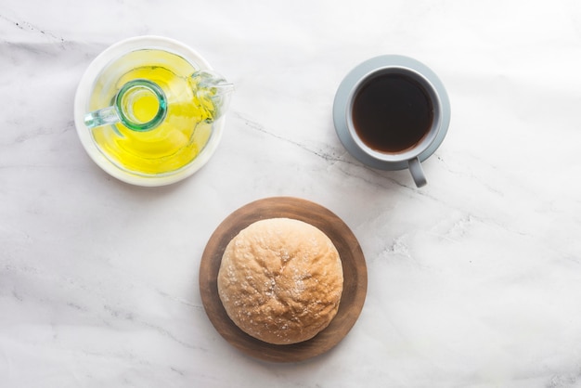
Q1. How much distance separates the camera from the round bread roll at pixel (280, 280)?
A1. Around 82.0 cm

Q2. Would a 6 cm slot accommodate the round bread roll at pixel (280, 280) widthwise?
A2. No

